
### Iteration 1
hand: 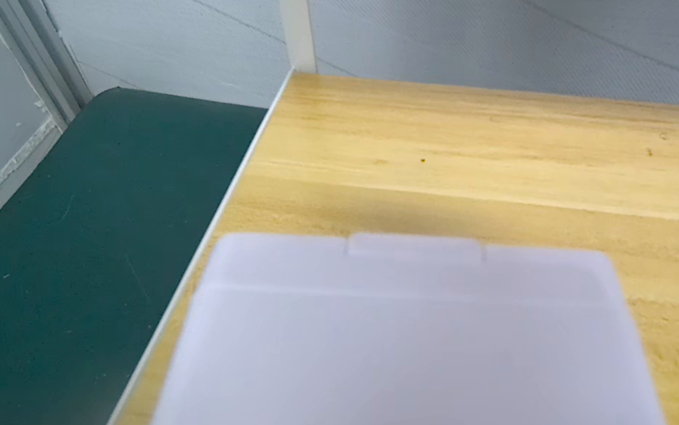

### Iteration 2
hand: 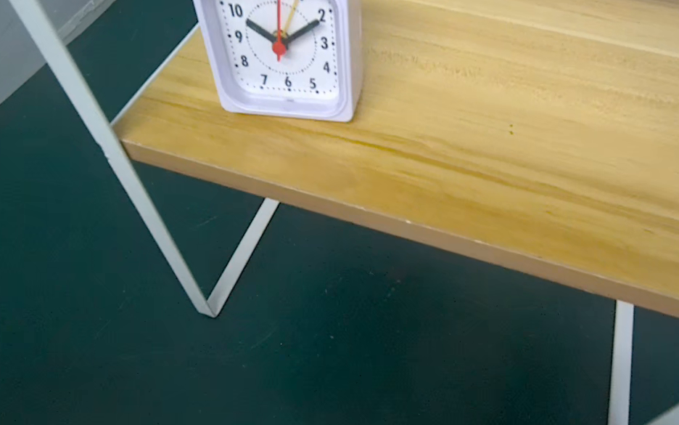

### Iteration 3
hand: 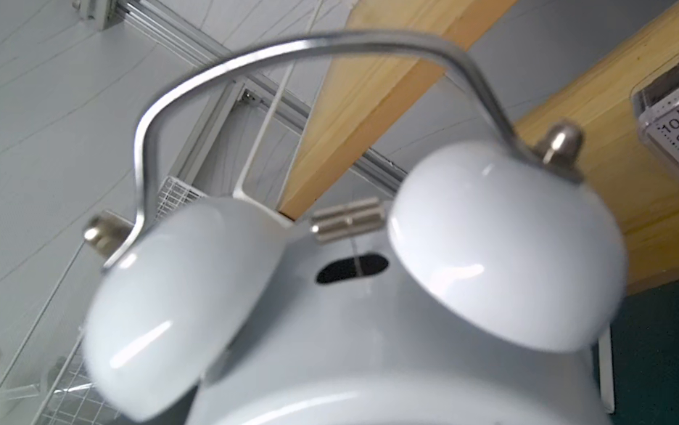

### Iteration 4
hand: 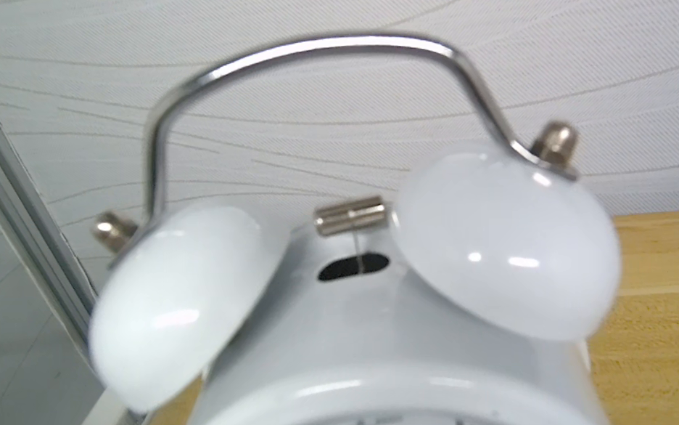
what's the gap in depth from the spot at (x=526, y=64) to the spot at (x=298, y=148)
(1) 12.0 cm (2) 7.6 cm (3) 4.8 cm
(2)
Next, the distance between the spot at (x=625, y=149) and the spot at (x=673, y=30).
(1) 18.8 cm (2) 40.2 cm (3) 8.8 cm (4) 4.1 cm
(3)
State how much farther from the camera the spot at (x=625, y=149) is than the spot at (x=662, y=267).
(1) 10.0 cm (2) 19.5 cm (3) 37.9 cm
(2)
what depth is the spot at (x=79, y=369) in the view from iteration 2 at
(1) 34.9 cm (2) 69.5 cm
(1)
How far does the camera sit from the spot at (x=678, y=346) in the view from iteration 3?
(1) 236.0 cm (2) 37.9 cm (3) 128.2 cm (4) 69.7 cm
(2)
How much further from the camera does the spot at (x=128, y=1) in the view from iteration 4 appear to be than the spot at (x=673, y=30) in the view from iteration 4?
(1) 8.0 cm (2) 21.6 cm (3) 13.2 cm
(1)
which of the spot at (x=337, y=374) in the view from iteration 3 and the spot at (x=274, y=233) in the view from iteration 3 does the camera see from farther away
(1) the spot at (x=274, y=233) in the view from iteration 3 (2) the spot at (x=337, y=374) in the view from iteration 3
(1)
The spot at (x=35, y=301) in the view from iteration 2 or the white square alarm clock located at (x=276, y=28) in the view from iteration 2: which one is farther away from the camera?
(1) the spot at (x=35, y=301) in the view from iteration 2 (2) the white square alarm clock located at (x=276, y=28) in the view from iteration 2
(1)
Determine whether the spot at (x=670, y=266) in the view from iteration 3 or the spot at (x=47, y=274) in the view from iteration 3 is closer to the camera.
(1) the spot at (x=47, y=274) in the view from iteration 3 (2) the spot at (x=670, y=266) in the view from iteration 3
(2)
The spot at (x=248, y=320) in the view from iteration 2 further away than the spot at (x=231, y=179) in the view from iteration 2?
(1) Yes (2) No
(1)
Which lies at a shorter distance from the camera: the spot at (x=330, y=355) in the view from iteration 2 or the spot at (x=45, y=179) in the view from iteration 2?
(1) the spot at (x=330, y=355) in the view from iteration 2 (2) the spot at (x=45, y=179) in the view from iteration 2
(1)
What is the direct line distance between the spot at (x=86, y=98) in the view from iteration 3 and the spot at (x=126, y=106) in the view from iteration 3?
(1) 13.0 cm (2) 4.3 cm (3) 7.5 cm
(2)
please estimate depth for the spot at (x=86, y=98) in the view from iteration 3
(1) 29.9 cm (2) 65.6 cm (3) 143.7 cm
(2)
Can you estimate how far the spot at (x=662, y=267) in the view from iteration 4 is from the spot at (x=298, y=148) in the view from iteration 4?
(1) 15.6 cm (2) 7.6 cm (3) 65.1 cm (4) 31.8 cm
(4)
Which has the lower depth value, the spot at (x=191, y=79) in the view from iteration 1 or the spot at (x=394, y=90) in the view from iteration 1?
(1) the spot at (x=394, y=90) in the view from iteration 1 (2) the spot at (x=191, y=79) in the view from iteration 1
(1)
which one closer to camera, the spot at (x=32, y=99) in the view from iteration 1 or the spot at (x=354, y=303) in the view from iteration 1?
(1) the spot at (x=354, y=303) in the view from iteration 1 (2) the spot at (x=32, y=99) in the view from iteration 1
(1)
